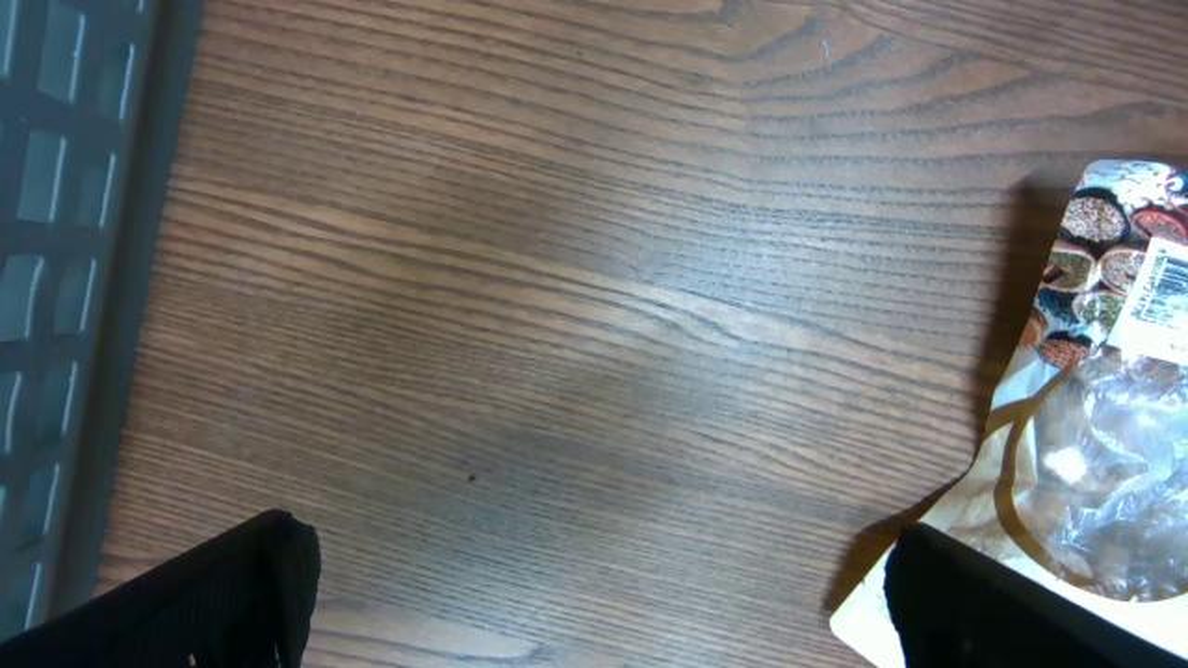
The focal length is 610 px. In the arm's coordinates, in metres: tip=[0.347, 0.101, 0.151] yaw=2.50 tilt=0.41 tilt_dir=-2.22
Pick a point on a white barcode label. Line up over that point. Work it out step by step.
White barcode label: pixel (1148, 333)
Spot straight below the gripper: (592, 399)
Offset right in the image ≈ 0.190 m
Offset up in the image ≈ 0.032 m
Image right, in the arm's axes = (cos(yaw), sin(yaw)) = (cos(2.50), sin(2.50)) = (-0.801, 0.598)
Image up, in the arm's axes = (-sin(yaw), cos(yaw)) = (-0.598, -0.801)
Move = offset right × image right + offset up × image up = 0.190 × (-0.801, 0.598) + 0.032 × (-0.598, -0.801) = (-0.171, 0.088) m
New position = tip + move = (0.347, 0.101) + (-0.171, 0.088) = (0.176, 0.189) m
Distance to move = √((-0.171)² + 0.088²) = 0.192 m
Lined up to begin with (within 0.02 m)? 0.192 ≥ 0.02, so no
